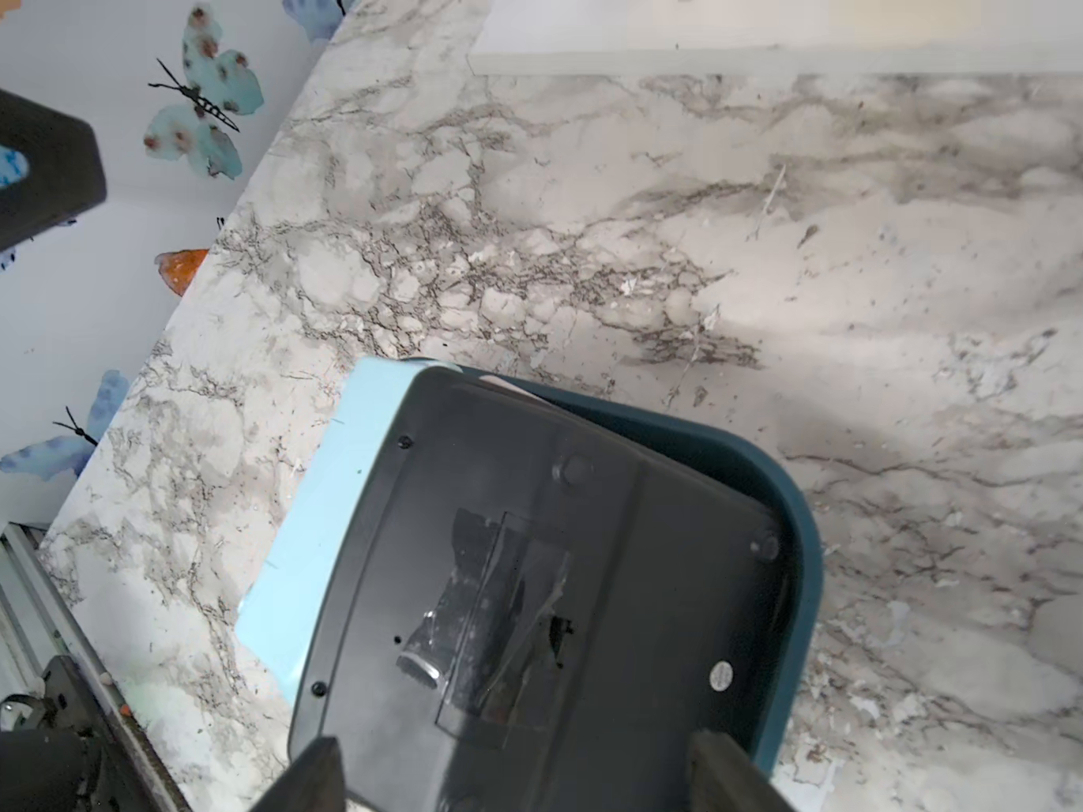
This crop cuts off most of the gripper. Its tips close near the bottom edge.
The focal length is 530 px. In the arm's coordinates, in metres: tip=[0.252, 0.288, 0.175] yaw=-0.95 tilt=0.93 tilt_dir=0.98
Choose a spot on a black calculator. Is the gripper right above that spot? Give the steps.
Black calculator: at (524, 590)
Where the gripper would land: (611, 747)
Offset right in the picture ~ -0.010 m
Offset up in the picture ~ 0.037 m
Picture right, in the arm's axes = (cos(yaw), sin(yaw)) = (cos(-0.95), sin(-0.95)) = (0.582, -0.813)
Picture up, in the arm's axes = (-sin(yaw), cos(yaw)) = (0.813, 0.582)
Move = offset right * picture right + offset up * picture up = -0.010 * (0.582, -0.813) + 0.037 * (0.813, 0.582) = (0.024, 0.030) m
Target = tip + move = (0.252, 0.288) + (0.024, 0.030) = (0.276, 0.318) m
Length of the move = sqrt(0.024**2 + 0.030**2) = 0.038 m
Lined up (within 0.02 m)? 0.038 >= 0.02, so no
